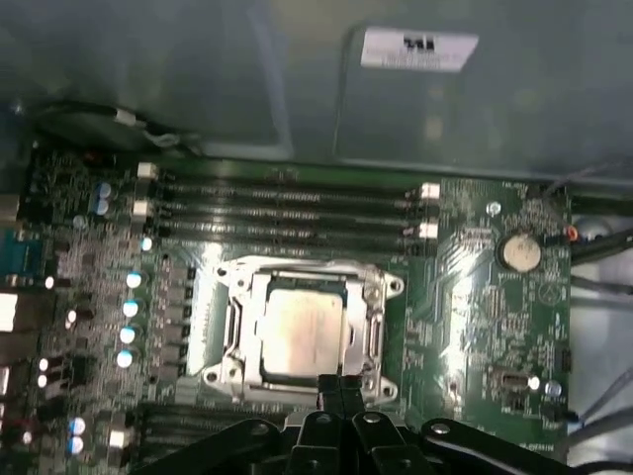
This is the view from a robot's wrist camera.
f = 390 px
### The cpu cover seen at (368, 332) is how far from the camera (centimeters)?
approximately 20.4 centimeters

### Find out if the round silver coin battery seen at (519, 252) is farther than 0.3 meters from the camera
no

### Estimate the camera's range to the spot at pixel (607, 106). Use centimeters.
approximately 12.5 centimeters

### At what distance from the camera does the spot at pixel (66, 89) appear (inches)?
approximately 6.1 inches

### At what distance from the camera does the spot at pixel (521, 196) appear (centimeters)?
approximately 21.6 centimeters

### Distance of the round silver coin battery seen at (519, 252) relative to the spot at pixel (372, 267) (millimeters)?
approximately 79 millimeters

